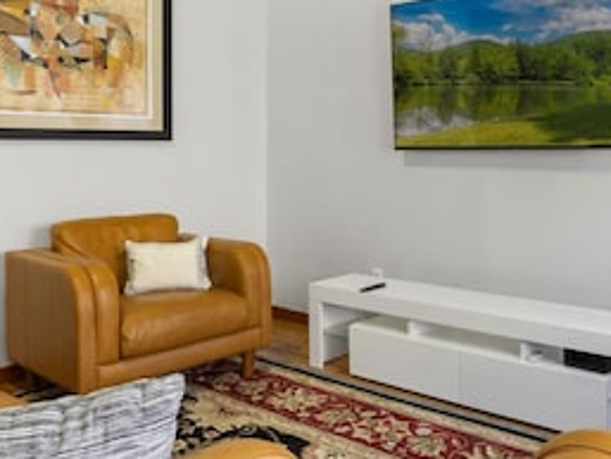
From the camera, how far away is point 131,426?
1314 mm

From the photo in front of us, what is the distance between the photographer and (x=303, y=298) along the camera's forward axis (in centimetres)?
484

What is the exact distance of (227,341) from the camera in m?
3.63

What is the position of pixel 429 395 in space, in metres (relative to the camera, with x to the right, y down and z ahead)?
(0.63, 0.81, 3.31)

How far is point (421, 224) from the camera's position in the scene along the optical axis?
3.99 meters

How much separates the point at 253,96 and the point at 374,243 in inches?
56.6

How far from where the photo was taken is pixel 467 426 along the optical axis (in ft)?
9.57

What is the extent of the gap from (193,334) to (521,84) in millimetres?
2076

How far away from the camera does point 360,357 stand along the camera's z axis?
362 cm

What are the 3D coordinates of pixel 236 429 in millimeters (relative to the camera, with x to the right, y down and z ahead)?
(-250, 844, 3112)

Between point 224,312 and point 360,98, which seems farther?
point 360,98

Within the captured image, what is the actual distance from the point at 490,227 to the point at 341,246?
119cm

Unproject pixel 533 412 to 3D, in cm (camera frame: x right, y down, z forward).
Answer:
(102, 81, 287)

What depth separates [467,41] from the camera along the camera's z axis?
3.52 meters

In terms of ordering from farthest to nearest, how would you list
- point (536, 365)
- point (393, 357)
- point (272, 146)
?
1. point (272, 146)
2. point (393, 357)
3. point (536, 365)

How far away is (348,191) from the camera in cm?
442

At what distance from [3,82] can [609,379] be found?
11.0 feet

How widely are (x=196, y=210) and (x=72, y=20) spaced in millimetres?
1379

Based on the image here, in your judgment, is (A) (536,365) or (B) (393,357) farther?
(B) (393,357)

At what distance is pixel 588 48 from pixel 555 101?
1.06 ft

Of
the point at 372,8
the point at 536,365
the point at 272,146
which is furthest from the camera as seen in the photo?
the point at 272,146

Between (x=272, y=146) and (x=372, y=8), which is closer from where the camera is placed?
(x=372, y=8)

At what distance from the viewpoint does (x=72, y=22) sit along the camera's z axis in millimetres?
4043
